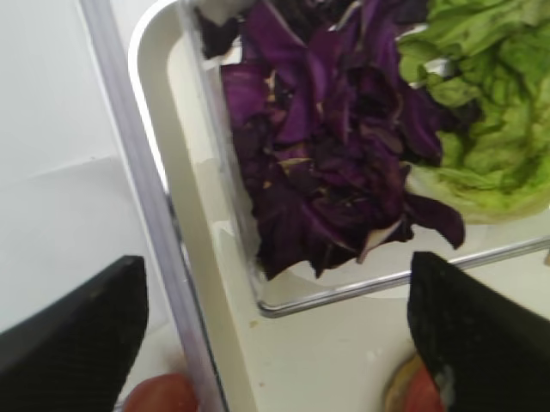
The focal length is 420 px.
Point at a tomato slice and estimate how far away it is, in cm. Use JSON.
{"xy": [165, 392], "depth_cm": 19.7}
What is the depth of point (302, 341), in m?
0.226
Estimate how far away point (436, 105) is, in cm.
19.9
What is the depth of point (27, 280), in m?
0.219
